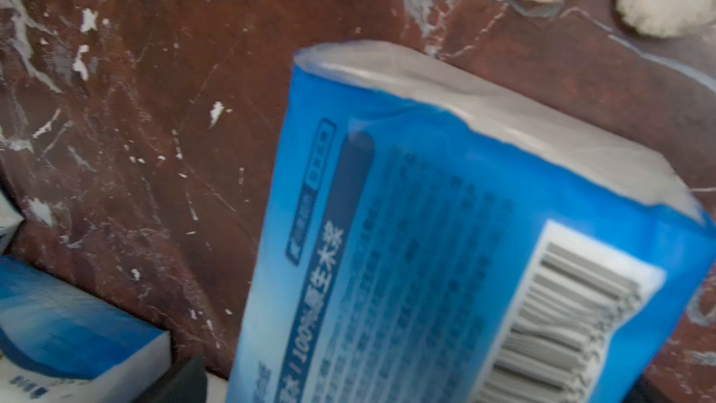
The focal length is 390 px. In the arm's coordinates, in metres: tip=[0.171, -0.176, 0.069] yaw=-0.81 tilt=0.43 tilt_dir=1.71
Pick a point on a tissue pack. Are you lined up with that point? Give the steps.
Tissue pack: pixel (2, 363)
Going straight down, the gripper lands at: (463, 259)
Gap right in the picture ≈ -0.195 m
Gap up in the picture ≈ -0.053 m
Picture right, in the arm's axes = (cos(yaw), sin(yaw)) = (cos(-0.81), sin(-0.81)) = (0.689, -0.724)
Picture up, in the arm's axes = (-sin(yaw), cos(yaw)) = (0.724, 0.689)
Move = gap right · picture right + gap up · picture up = -0.195 · (0.689, -0.724) + (-0.053) · (0.724, 0.689) = (-0.173, 0.105) m
Goal = tip + move = (0.171, -0.176) + (-0.173, 0.105) = (-0.002, -0.071) m
Length of the move = √((-0.173)² + 0.105²) = 0.202 m
Lined up (within 0.02 m)? 0.202 ≥ 0.02, so no
